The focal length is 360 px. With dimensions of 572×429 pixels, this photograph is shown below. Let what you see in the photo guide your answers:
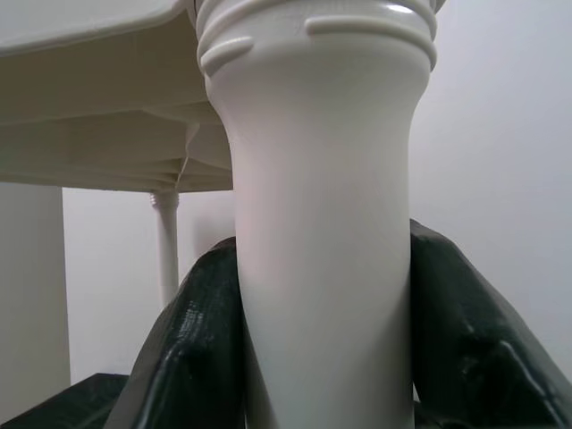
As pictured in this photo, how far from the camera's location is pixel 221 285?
66mm

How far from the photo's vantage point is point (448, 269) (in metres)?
0.063

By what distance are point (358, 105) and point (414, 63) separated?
13mm

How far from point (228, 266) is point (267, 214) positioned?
1.4 centimetres

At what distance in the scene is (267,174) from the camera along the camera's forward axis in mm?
64

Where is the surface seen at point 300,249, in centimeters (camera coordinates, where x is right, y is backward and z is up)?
(0.2, -6.3, -0.7)

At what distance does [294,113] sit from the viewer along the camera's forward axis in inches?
2.40

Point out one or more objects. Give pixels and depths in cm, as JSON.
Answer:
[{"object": "leg", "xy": [326, 251], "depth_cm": 6.3}]

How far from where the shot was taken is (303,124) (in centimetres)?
6.1

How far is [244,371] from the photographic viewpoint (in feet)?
0.224

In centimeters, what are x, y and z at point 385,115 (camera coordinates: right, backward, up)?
(1.7, -6.3, 1.7)

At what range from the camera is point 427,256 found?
0.068 m

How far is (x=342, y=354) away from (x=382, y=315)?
0.010 m

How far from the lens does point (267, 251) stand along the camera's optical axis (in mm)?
65
